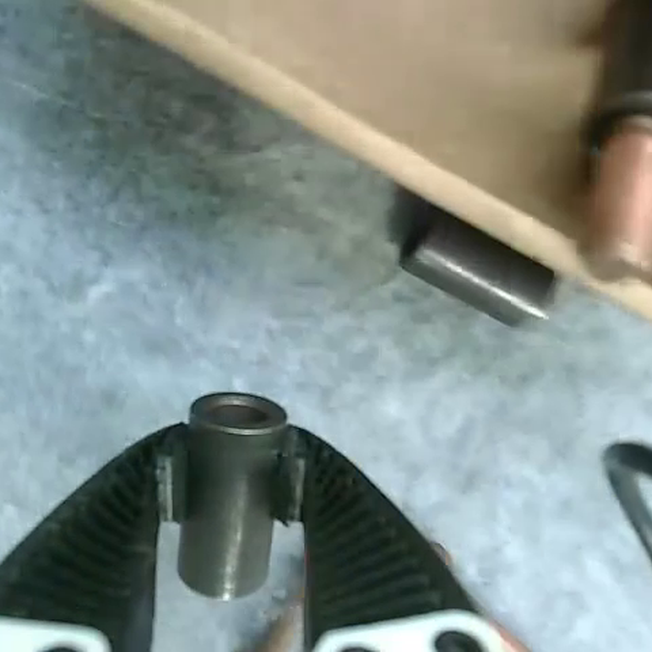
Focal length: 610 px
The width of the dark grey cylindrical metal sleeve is 0.6 inches.
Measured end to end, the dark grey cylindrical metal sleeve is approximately 1.5 inches.
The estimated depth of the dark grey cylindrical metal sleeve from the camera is 4.4 inches.
